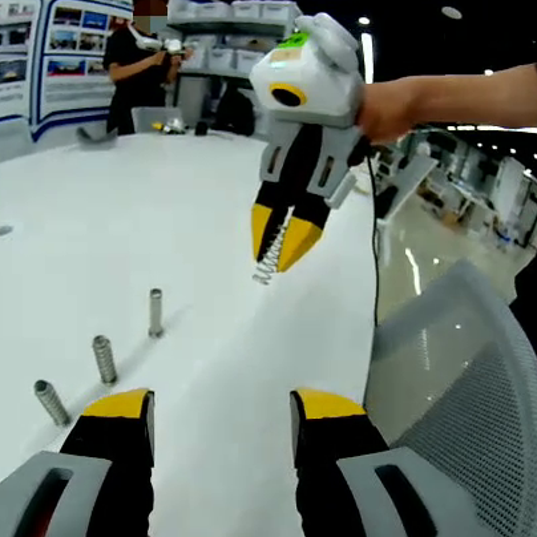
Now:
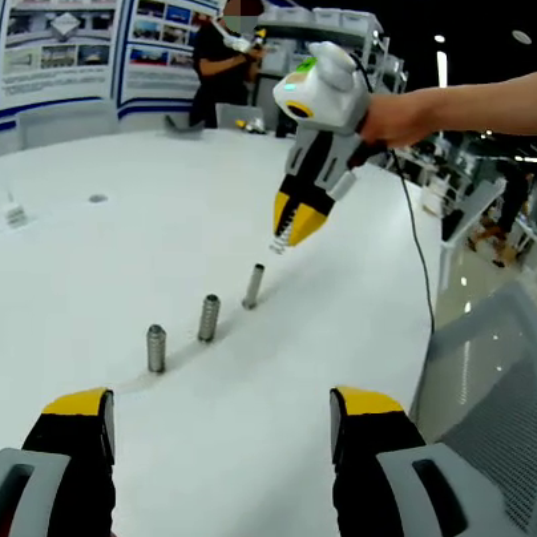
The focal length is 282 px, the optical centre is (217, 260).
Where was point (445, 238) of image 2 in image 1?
[381, 216]
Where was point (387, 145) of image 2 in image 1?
moved
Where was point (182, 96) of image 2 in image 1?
[99, 104]
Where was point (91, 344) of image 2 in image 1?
[2, 399]
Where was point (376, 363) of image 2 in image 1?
[313, 374]
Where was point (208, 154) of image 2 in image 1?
[121, 163]
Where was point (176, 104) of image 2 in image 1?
[93, 113]
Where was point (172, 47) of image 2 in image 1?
[88, 54]
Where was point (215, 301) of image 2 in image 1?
[108, 341]
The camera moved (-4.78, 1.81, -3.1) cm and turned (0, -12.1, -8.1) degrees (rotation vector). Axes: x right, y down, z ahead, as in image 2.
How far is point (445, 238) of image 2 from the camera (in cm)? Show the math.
In image 1: (381, 216)
Lens distortion: too large to triangulate
Depth by eye ≈ 87.1 cm
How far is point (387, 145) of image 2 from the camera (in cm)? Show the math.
In image 1: it moved, so can't triangulate
Depth by eye ≈ 23.9 cm
